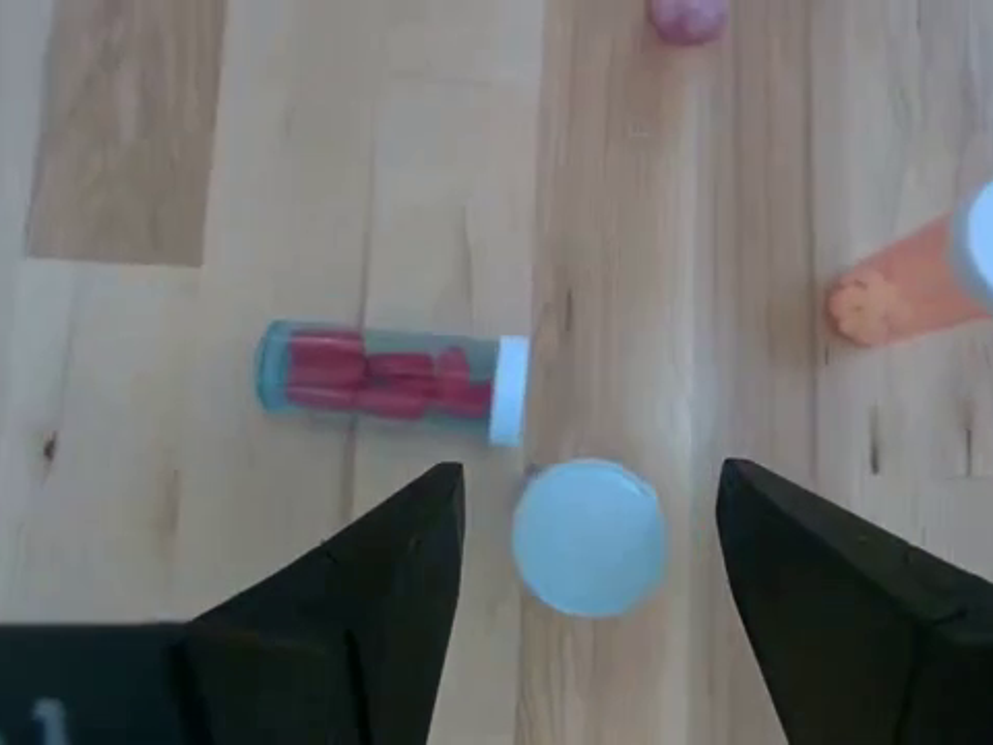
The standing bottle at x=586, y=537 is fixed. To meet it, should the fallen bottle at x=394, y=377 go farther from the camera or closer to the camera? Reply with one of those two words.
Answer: closer
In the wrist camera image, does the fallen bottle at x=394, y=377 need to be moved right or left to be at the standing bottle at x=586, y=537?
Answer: right
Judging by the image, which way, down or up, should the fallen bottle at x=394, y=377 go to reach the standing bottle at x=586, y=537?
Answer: down
